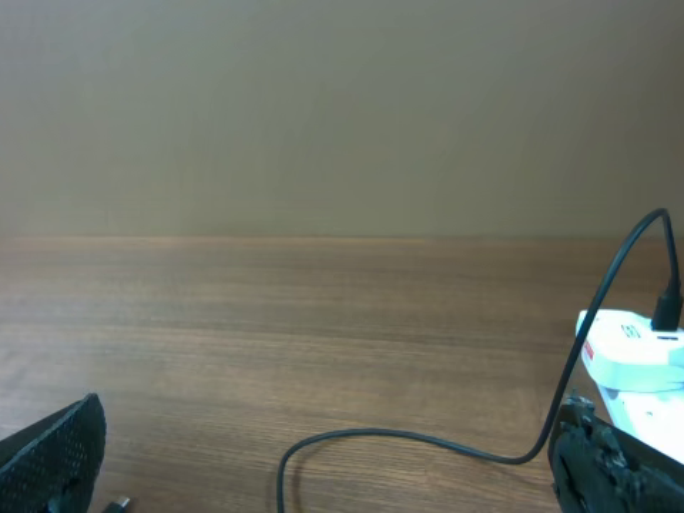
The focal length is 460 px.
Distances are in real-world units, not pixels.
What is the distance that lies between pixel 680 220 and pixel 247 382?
21.79 inches

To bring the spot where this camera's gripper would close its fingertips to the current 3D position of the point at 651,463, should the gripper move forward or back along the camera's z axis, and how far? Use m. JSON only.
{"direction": "back", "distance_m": 0.026}

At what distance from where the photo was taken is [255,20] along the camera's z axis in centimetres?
54.4

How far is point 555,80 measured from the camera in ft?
1.731

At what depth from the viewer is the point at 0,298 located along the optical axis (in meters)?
0.549

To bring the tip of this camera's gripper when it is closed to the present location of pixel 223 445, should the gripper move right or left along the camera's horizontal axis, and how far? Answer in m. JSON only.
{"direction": "left", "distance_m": 0.082}

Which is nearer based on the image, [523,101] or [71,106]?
[523,101]

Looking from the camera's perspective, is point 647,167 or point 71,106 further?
point 71,106

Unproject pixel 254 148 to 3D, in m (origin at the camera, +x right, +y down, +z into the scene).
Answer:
(-0.118, -0.144, 0.616)

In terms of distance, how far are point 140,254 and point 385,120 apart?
38.2cm

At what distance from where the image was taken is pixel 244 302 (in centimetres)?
50.4

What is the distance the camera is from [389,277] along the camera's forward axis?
1.753 feet

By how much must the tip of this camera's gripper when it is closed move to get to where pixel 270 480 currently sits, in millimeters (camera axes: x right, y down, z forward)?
(-44, 111, 202)

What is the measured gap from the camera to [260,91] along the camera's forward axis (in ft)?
1.904

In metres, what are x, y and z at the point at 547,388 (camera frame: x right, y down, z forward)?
(0.159, 0.102, 0.359)

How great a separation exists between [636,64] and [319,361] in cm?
46.7

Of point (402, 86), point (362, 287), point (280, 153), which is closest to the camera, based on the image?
point (362, 287)

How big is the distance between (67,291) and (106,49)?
0.315 m

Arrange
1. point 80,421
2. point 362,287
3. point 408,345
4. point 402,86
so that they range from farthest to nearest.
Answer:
point 402,86, point 362,287, point 408,345, point 80,421

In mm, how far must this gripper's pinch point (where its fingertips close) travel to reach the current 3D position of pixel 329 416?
265

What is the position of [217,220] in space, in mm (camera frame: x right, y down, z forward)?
(-183, -53, 672)

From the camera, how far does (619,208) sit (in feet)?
1.906

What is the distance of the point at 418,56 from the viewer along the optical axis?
536mm

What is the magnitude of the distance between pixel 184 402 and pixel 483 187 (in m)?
0.433

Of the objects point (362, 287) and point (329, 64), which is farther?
point (329, 64)

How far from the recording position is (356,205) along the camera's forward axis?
0.631 m

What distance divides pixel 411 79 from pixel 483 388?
365 mm
